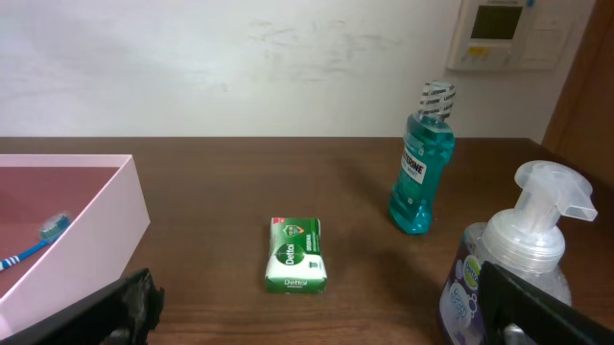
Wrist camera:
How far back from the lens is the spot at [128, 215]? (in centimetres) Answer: 31.6cm
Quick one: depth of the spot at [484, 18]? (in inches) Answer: 21.4in
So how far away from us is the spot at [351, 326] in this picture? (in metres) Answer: 0.270m
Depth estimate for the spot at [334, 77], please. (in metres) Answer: 0.582m
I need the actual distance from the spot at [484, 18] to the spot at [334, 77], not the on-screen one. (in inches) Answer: 11.0in
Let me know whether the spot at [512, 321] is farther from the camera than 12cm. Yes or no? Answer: no
